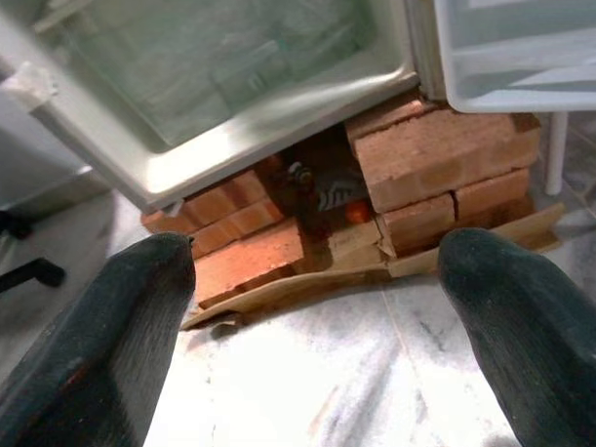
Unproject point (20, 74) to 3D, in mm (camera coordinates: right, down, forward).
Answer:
(-299, -161, 423)

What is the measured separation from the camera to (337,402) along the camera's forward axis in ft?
1.825

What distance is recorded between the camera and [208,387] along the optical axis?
0.643 m

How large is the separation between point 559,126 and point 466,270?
0.579 metres

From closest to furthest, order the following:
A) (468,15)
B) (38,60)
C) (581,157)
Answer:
1. (468,15)
2. (38,60)
3. (581,157)

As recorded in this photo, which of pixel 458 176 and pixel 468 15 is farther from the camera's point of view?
pixel 458 176

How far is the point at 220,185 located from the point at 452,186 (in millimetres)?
334

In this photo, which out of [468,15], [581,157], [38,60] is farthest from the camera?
[581,157]

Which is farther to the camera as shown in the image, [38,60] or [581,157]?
[581,157]

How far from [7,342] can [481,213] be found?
3.298ft

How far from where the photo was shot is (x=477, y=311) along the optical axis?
0.083 meters

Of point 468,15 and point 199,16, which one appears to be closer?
point 468,15

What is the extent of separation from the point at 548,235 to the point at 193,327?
0.578 metres

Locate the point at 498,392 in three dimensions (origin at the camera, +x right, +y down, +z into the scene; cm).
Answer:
(4.0, 3.4, 7.9)

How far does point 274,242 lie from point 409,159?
274 millimetres

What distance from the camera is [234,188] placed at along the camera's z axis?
24.55 inches

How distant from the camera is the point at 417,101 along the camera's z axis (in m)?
0.545

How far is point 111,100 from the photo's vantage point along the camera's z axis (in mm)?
546

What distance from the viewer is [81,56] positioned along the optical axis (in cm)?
49.7

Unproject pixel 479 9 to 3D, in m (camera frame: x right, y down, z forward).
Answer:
(0.145, -0.171, 0.317)

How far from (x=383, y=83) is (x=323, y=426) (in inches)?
18.65

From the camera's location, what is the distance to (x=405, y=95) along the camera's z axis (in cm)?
55.6

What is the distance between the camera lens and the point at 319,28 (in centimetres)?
54.2
